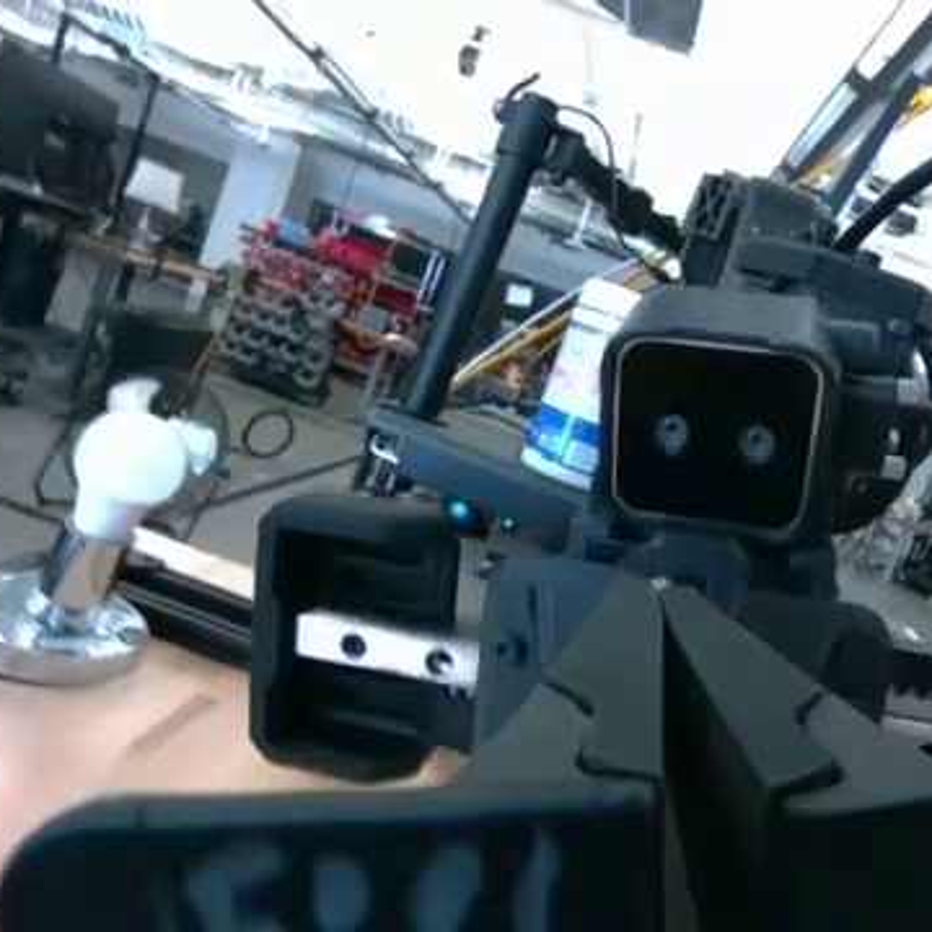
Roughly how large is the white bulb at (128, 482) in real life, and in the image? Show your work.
Actual size ≈ 7.6 cm
Opposite edges: (126, 540), (131, 414)
Apparent size = sqrt((131 - 126)^2 + (540 - 414)^2) = 126 px
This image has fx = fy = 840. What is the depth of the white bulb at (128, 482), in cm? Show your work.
Depth = focal length * actual size / apparent size = 840 * 7.6 / 126 = 50.7 cm
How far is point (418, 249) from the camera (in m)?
4.966
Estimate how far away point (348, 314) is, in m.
4.951
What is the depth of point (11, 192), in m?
3.502
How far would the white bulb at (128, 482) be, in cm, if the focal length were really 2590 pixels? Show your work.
Depth = focal length * actual size / apparent size = 2590 * 7.6 / 126 = 156.2 cm
